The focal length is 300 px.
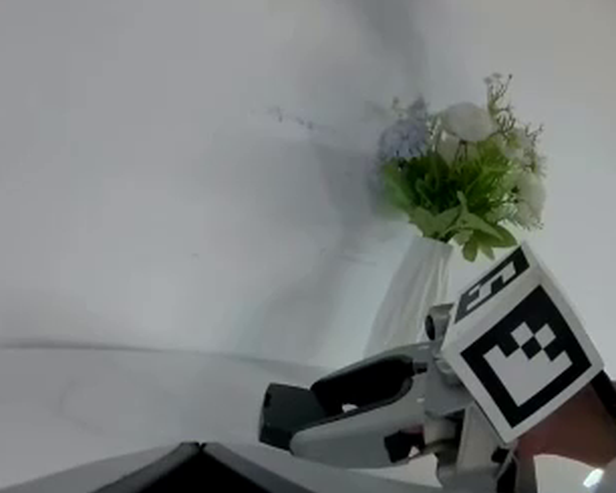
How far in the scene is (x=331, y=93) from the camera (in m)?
0.387

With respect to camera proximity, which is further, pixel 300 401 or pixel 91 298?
pixel 91 298

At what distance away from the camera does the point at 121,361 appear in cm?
27.6

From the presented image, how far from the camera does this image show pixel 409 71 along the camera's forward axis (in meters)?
0.421

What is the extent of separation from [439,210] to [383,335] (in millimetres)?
147

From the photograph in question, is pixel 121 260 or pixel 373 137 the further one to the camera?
pixel 373 137

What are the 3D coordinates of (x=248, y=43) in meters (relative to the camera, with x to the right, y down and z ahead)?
(-0.056, -0.251, 0.346)

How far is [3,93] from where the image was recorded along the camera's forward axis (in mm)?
243

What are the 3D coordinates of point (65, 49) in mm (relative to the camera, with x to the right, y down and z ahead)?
(-267, -263, 269)

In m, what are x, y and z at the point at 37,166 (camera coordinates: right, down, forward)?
(-0.314, -0.117, 0.272)

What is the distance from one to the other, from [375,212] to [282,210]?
127 mm

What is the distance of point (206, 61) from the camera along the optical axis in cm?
33.2

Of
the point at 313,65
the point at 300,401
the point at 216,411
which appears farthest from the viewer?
the point at 313,65

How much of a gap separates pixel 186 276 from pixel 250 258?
84 millimetres

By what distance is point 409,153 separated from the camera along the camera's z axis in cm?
31.0

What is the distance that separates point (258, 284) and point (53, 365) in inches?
10.41

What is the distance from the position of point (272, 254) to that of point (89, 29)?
0.369 meters

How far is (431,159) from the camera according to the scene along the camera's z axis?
1.077 ft

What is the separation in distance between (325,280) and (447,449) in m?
0.275

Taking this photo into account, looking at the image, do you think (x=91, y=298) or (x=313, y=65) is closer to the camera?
(x=91, y=298)

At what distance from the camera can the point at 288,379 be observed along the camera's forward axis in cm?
37.1

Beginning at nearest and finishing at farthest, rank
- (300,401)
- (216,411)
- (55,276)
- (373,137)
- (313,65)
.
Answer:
(300,401), (216,411), (55,276), (313,65), (373,137)

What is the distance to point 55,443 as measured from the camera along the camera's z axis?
0.451 ft
